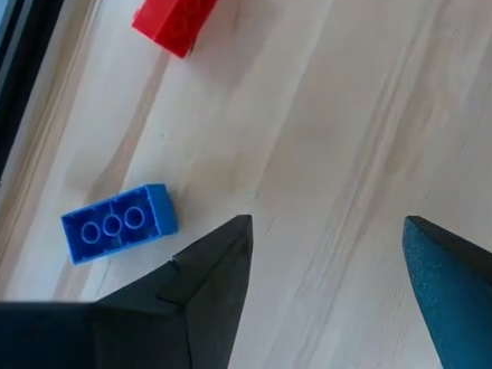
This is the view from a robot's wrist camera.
true width of the blue block ... 1.2 inches
depth at the blue block ... 8.4 inches
max dimension of the blue block ... 2.7 inches
